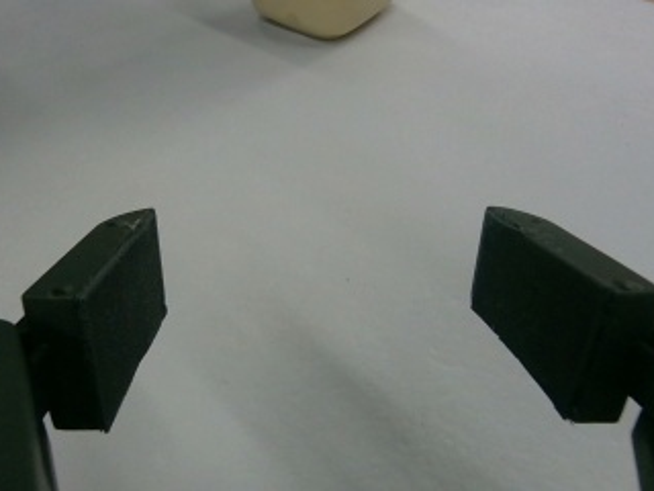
(1) Need the closer of the spot at pixel (424, 50) and the spot at pixel (117, 326) to the camera. Use a full sentence.
Solution: Out of the spot at pixel (424, 50) and the spot at pixel (117, 326), closest to the camera is the spot at pixel (117, 326).
(2) What's the depth to the spot at pixel (262, 27)? Use a full sentence.
Solution: Looking through the camera, the spot at pixel (262, 27) is about 30.1 centimeters away.
(3) how far apart the spot at pixel (354, 82) and the spot at pixel (11, 68)
Use a full sentence.
Solution: Going straight from the spot at pixel (354, 82) to the spot at pixel (11, 68) covers 22.2 centimeters.
